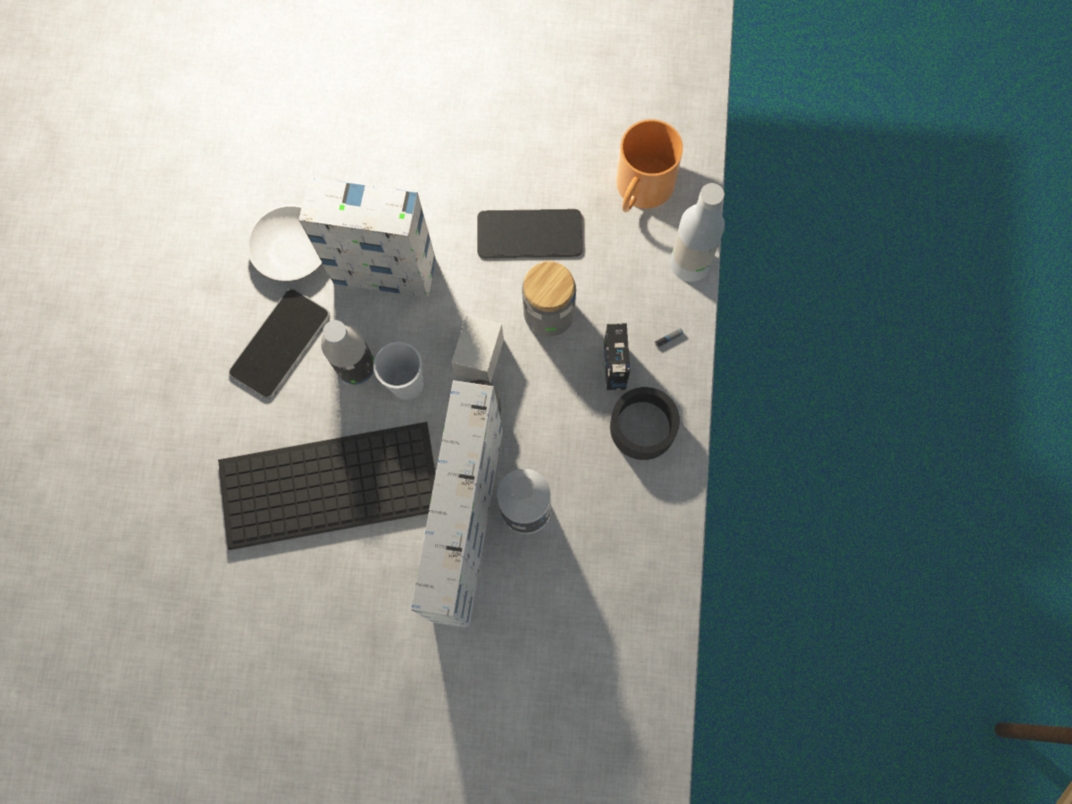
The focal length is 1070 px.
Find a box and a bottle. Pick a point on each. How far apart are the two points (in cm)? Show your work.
Box: at (477, 348), depth ≈ 150.1 cm
Bottle: at (524, 501), depth ≈ 135.9 cm
Gap across the image ≈ 21.2 cm
Depth gap = 150.1 - 135.9 = 14.2 cm
Total distance = √(gap across the image² + depth gap²) = √(21.2² + 14.2²) = 25.5 cm
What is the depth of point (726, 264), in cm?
229.2
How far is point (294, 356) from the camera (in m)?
1.563
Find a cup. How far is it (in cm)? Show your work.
Location: (399, 370)
Opposite edges: (381, 348), (422, 389)
Span in the image = √((422 - 381)² + (389 - 348)²) = 58 px
Real span ≈ 7.9 cm
Distance from the camera = focal length · real span / span in the image = 1070 · 7.9 / 58 = 145.7 cm
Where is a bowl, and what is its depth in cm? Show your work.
Location: (281, 245)
Opposite edges: (268, 211), (292, 279)
Span in the image = √((292 - 268)² + (279 - 211)²) = 72 px
Real span ≈ 11.1 cm
Distance from the camera = focal length · real span / span in the image = 1070 · 11.1 / 72 = 165.0 cm
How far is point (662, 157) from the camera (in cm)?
163.1
